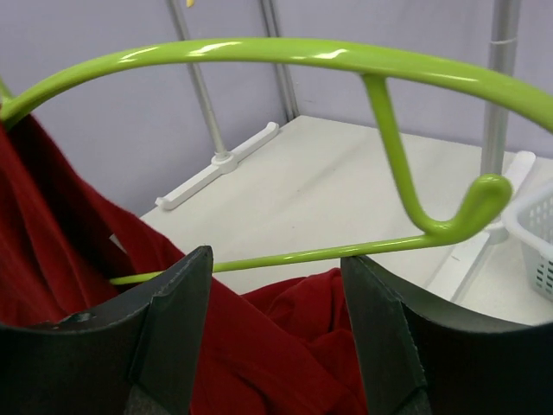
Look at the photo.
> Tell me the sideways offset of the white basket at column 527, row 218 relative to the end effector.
27.1 cm right to line up with the white basket at column 527, row 218.
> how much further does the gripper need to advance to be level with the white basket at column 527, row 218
14.6 cm forward.
